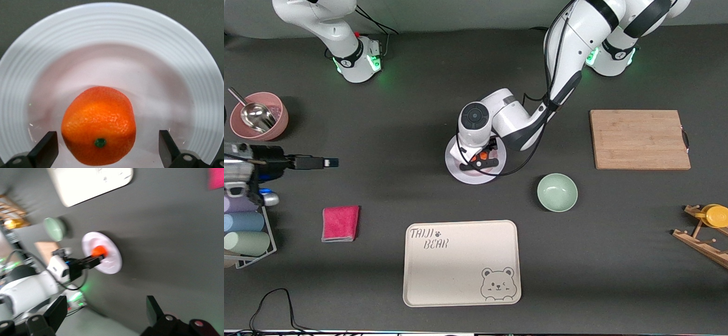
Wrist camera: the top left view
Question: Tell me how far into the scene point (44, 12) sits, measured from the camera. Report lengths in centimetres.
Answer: About 16.3 cm

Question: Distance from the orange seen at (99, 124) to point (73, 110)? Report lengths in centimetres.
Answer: About 2.6 cm

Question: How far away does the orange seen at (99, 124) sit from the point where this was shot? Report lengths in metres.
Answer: About 0.134 m

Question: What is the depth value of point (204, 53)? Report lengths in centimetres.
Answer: About 14.3 cm

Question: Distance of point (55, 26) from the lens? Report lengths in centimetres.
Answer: About 14.1 cm

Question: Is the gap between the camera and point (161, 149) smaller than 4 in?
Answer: No

